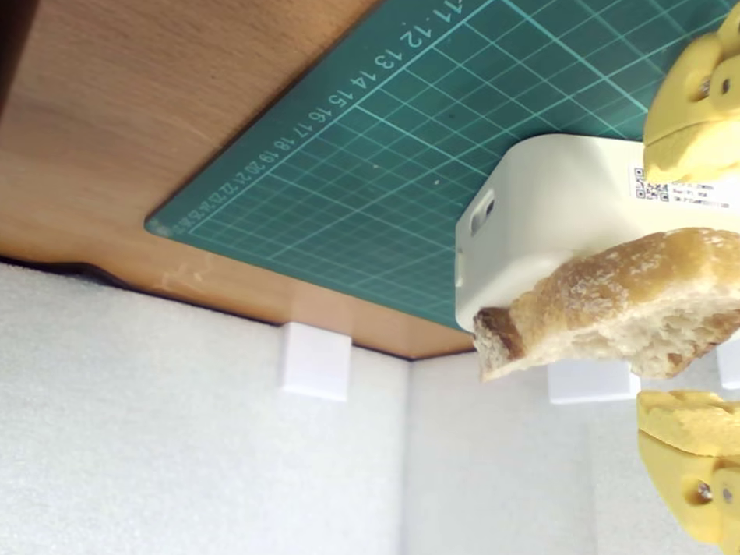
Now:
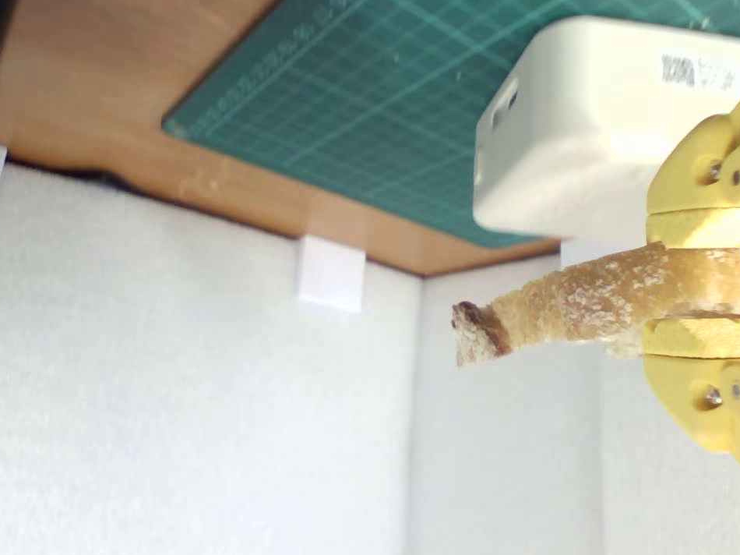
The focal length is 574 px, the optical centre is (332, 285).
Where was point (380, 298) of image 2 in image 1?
[367, 383]
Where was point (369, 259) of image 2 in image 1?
[355, 344]
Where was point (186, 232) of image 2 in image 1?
[168, 323]
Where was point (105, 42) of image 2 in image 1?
[88, 151]
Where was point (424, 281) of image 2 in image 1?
[411, 364]
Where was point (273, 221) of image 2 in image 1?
[257, 310]
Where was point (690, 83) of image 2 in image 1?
[665, 197]
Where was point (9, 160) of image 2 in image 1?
out of view
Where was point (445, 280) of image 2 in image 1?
[432, 363]
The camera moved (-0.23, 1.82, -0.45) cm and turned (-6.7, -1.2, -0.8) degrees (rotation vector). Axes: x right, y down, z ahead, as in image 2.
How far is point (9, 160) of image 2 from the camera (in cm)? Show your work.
Match in image 1: out of view, so can't triangulate
Depth by eye ≈ 44.7 cm
